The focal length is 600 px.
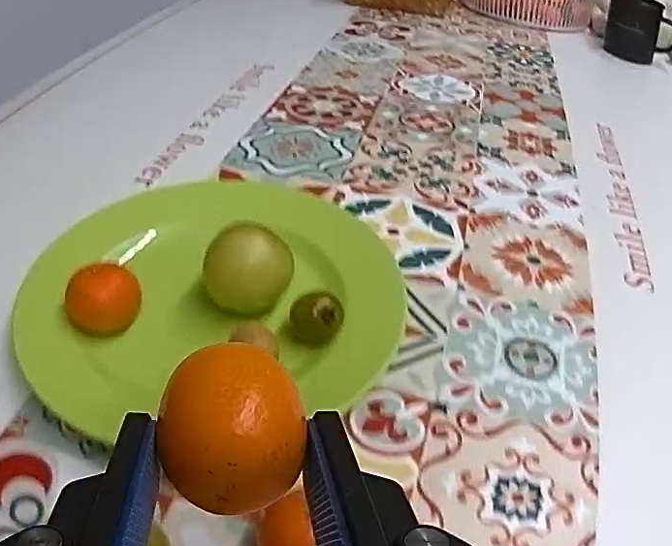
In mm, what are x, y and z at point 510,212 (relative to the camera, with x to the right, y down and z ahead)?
(134, -45, 440)

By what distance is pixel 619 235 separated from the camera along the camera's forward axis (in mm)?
427

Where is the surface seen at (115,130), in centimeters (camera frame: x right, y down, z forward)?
(-20.2, -13.4, 52.0)

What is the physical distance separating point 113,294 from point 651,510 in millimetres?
300

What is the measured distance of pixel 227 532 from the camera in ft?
0.778

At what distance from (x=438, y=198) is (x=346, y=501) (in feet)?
1.243

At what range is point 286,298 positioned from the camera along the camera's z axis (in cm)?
34.4

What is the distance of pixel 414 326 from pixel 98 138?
345 millimetres

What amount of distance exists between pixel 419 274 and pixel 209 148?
0.222 metres

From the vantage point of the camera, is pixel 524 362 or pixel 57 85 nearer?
pixel 524 362

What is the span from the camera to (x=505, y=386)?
0.310 metres

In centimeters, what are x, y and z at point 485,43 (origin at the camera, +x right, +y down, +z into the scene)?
(21.5, -31.1, 76.7)

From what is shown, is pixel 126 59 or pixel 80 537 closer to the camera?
pixel 80 537

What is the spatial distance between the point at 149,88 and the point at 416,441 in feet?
1.581

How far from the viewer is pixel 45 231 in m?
0.394

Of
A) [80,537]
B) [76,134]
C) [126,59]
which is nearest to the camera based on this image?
[80,537]

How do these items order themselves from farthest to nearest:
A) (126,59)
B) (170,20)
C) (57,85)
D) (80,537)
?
(170,20) > (126,59) > (57,85) > (80,537)

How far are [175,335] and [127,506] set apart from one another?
240 mm

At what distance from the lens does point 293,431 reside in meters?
0.111

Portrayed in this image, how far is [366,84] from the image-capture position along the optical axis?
61.7 centimetres

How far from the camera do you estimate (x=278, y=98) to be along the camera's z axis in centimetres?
58.1

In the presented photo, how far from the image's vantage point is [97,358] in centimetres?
29.8

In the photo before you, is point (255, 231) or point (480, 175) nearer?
point (255, 231)
